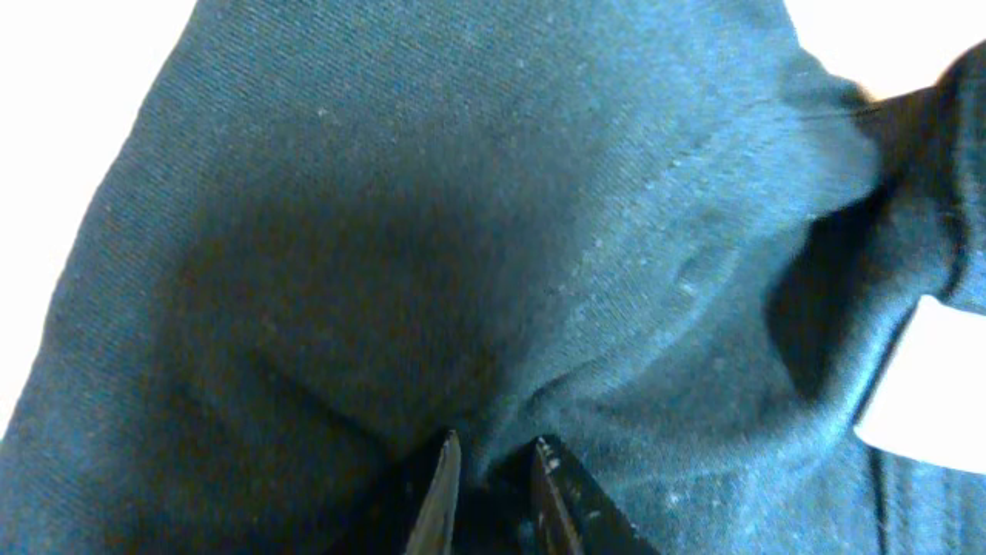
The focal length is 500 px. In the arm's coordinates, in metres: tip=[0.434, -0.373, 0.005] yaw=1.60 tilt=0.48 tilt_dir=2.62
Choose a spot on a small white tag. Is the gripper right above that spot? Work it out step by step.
Small white tag: at (922, 421)
Where the gripper would land: (487, 451)
Error right in the image ≈ 0.106 m
Error up in the image ≈ -0.001 m
Image right, in the arm's axes = (cos(yaw), sin(yaw)) = (cos(1.60), sin(1.60)) = (-0.029, 1.000)
Image up, in the arm's axes = (-sin(yaw), cos(yaw)) = (-1.000, -0.029)
Move = error right × image right + error up × image up = 0.106 × (-0.029, 1.000) + (-0.001) × (-1.000, -0.029) = (-0.002, 0.106) m
Goal = tip + move = (0.434, -0.373) + (-0.002, 0.106) = (0.432, -0.267) m
Distance to move = √((-0.002)² + 0.106²) = 0.106 m
Lined up (within 0.02 m)? 0.106 ≥ 0.02, so no
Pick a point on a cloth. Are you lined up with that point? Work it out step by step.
Cloth: at (512, 221)
Where the gripper would land: (487, 451)
Error right in the image ≈ 0.005 m
Error up in the image ≈ 0.045 m
Image right, in the arm's axes = (cos(yaw), sin(yaw)) = (cos(1.60), sin(1.60)) = (-0.029, 1.000)
Image up, in the arm's axes = (-sin(yaw), cos(yaw)) = (-1.000, -0.029)
Move = error right × image right + error up × image up = 0.005 × (-0.029, 1.000) + 0.045 × (-1.000, -0.029) = (-0.045, 0.004) m
Goal = tip + move = (0.434, -0.373) + (-0.045, 0.004) = (0.389, -0.369) m
Distance to move = √((-0.045)² + 0.004²) = 0.045 m
Lined up (within 0.02 m)? 0.045 ≥ 0.02, so no
